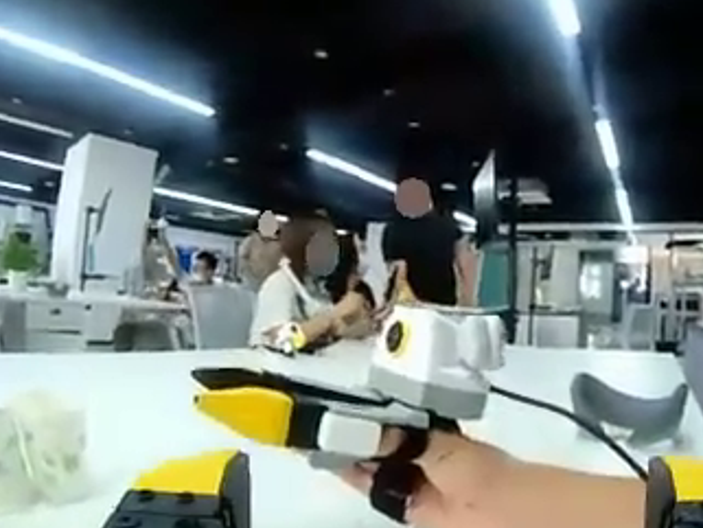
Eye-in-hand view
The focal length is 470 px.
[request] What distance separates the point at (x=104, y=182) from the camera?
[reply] 506.7 cm
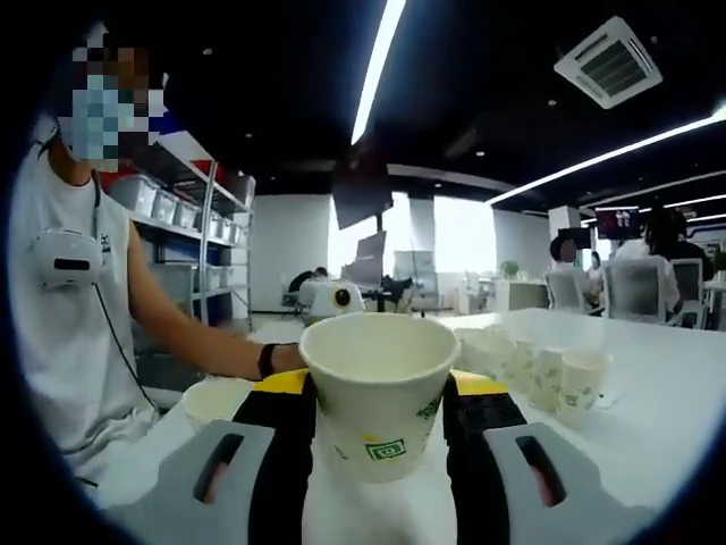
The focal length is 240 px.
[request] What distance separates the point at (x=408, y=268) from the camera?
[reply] 472.5 cm
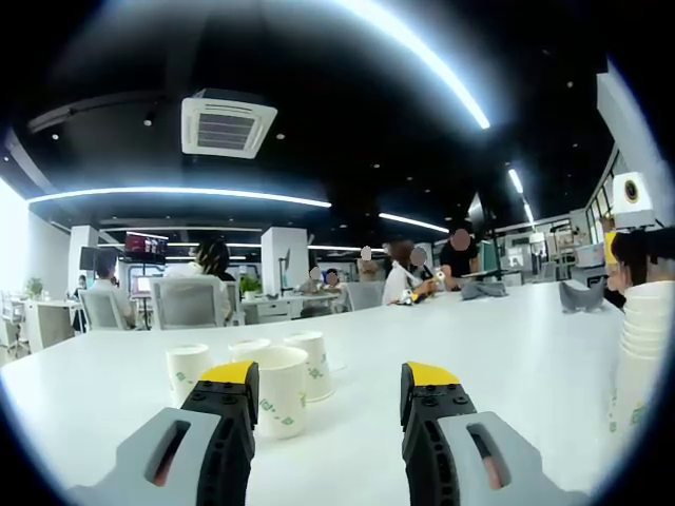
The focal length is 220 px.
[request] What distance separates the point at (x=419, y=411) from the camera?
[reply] 5.5 cm
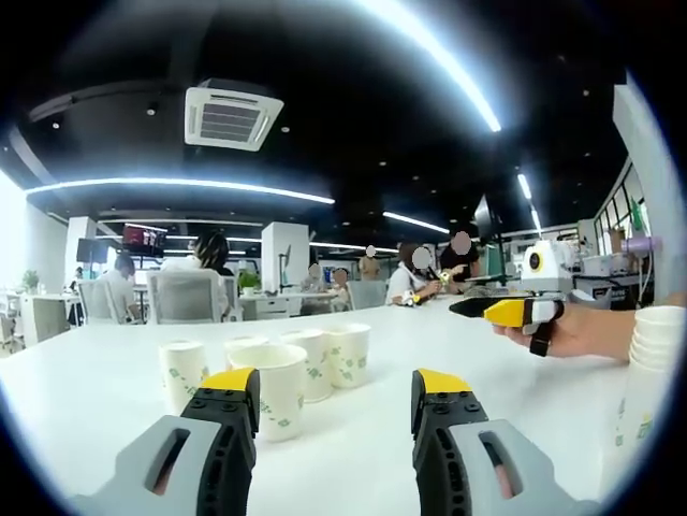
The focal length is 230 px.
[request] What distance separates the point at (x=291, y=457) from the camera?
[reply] 13.8 cm
